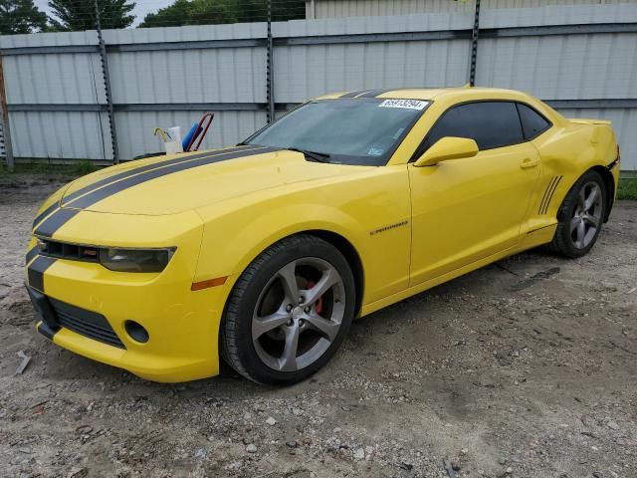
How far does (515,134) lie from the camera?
12.5ft

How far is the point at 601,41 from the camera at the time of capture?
721 centimetres

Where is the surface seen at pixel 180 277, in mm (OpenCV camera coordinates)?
(-564, 157, 2086)

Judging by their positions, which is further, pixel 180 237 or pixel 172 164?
pixel 172 164

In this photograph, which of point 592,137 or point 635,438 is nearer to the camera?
point 635,438

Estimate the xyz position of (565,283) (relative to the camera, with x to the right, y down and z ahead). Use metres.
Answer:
(1.90, 0.34, 3.92)

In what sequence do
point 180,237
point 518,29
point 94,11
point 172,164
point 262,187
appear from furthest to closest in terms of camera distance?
point 94,11 > point 518,29 > point 172,164 > point 262,187 > point 180,237

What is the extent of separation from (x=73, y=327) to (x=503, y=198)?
8.98 ft

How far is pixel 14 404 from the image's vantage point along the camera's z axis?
2.45 metres

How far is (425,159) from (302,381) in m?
1.41

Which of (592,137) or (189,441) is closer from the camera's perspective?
(189,441)

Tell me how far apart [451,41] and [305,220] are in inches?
245

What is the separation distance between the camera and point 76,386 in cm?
258

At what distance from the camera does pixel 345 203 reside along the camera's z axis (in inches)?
103

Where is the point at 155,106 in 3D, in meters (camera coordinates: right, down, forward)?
(-2.77, -2.26, 8.68)

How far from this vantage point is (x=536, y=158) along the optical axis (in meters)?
3.79

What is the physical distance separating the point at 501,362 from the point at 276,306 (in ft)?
4.24

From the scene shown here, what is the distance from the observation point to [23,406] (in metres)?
2.43

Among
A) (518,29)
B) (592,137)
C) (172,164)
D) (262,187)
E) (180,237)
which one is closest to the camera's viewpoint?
(180,237)

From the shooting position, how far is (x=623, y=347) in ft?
9.71

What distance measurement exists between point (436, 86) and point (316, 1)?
24.0ft

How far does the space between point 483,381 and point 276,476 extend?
1.21 metres

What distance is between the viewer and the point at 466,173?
10.5 ft
